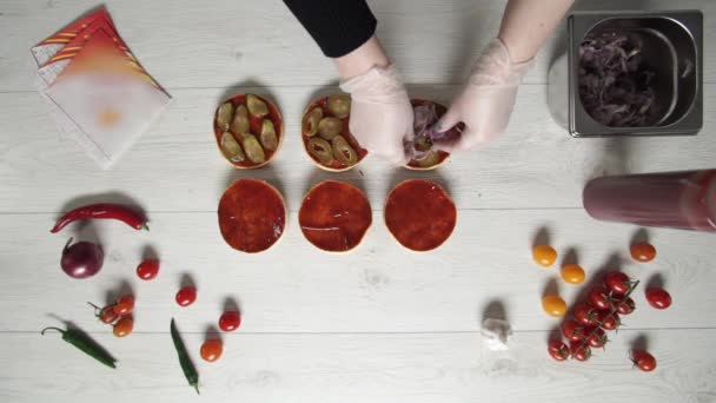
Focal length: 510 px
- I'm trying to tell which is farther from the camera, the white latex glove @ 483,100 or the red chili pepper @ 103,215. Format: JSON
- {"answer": "red chili pepper"}
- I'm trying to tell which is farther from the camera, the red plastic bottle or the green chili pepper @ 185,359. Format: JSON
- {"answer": "green chili pepper"}
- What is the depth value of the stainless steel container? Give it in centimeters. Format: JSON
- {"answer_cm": 68.3}
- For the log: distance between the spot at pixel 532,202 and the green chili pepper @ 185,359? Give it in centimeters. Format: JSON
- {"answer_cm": 55.2}
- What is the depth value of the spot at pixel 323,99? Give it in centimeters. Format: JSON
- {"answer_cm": 71.6}
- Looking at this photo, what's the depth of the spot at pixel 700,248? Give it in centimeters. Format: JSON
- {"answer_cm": 74.0}
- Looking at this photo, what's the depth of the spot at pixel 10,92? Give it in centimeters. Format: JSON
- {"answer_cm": 77.0}
